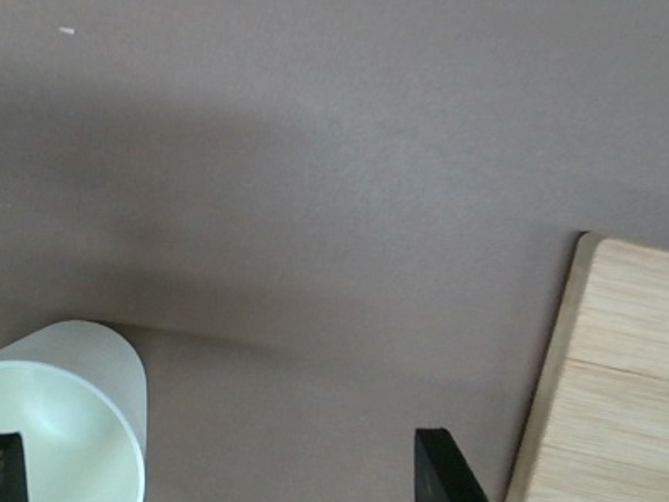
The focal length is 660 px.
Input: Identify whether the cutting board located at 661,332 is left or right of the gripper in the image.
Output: Right!
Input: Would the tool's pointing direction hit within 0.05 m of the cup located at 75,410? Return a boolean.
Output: false
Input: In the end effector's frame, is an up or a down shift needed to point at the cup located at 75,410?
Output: Move down.
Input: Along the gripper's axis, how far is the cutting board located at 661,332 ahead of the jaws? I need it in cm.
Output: I'd say 9.8 cm.
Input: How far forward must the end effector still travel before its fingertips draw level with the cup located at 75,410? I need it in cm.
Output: It's 10.4 cm.
